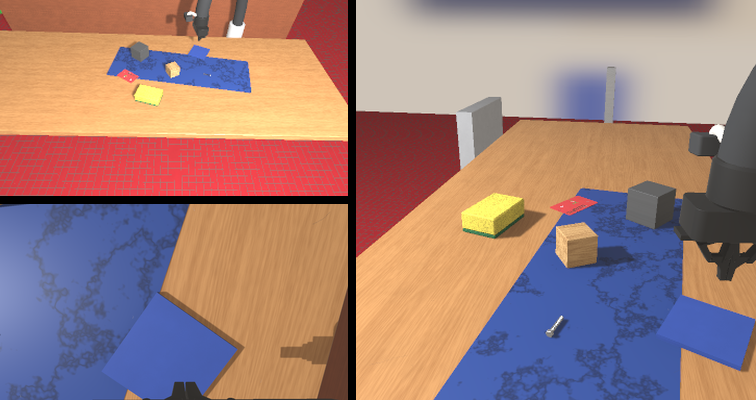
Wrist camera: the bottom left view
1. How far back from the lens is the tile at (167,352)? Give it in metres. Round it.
approx. 0.18 metres
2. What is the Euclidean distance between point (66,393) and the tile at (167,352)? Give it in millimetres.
approx. 105 millimetres
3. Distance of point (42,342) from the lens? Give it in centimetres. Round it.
approx. 19 centimetres
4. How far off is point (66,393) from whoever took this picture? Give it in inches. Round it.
approx. 8 inches
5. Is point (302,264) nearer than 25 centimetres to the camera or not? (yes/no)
yes
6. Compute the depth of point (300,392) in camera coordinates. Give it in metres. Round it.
approx. 0.19 metres
